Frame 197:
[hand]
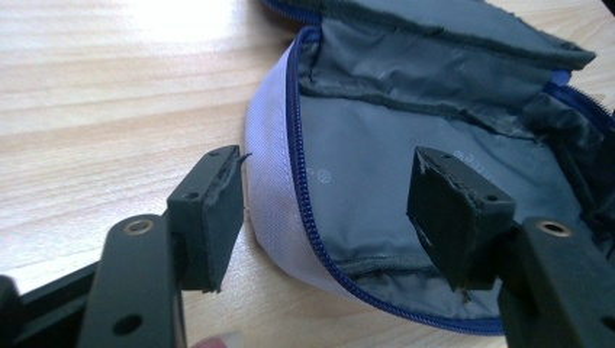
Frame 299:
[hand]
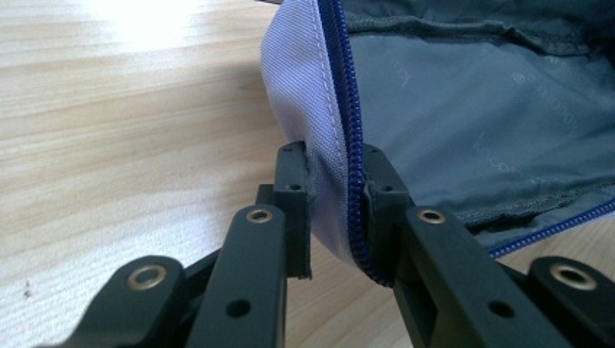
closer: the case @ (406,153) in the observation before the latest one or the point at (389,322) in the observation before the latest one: The point at (389,322) in the observation before the latest one
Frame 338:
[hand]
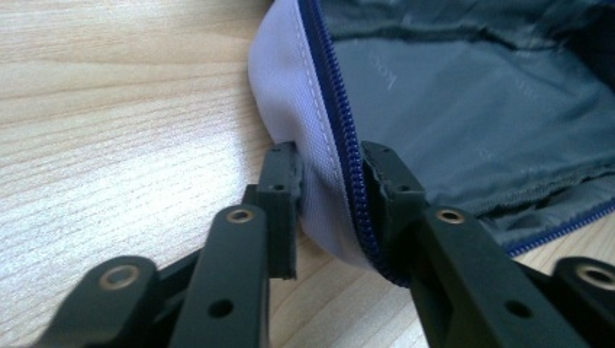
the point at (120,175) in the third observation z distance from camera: 100 millimetres
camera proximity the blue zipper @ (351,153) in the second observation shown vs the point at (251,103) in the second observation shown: The blue zipper @ (351,153) in the second observation shown
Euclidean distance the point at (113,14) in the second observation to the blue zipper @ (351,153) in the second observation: 223 millimetres
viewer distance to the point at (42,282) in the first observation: 104 millimetres
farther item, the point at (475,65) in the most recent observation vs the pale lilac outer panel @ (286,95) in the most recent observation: The point at (475,65) in the most recent observation
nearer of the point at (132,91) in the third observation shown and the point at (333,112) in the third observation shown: The point at (333,112) in the third observation shown
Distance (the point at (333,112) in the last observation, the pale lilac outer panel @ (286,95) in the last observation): 19 millimetres
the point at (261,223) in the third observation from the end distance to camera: 120 millimetres
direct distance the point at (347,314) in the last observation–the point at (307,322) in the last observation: 15 millimetres
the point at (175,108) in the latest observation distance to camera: 115 millimetres
